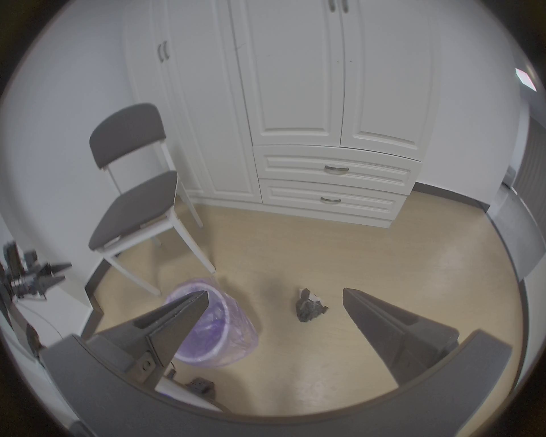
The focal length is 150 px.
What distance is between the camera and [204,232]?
2.953 feet

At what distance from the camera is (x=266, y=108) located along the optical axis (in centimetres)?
52.8

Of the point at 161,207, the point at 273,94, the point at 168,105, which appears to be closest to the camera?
the point at 161,207

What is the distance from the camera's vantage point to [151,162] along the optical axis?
99.3 centimetres

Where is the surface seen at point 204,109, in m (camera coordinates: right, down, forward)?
(-0.335, -0.534, 0.579)

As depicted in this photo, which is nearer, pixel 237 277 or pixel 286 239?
pixel 237 277

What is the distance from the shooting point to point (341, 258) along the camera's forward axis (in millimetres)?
681

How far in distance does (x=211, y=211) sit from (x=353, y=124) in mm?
1018

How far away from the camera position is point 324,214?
0.849 meters

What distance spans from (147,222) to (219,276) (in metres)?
0.429

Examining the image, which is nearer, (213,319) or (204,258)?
(213,319)

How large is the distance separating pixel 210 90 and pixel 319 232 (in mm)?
912

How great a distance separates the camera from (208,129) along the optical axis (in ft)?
2.150

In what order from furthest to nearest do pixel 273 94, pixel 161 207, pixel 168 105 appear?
pixel 168 105 → pixel 273 94 → pixel 161 207

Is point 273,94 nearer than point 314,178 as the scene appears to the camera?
Yes

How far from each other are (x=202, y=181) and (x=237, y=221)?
373 mm

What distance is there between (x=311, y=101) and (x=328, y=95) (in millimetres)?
69

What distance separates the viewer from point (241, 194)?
92.3 centimetres

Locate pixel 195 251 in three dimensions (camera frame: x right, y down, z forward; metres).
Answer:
(-0.318, 0.133, 0.556)

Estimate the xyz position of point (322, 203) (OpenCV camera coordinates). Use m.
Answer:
(0.275, -0.086, 0.787)

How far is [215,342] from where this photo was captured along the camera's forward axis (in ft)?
1.009

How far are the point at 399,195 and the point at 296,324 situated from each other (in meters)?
0.763

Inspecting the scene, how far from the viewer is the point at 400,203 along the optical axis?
62.0 cm
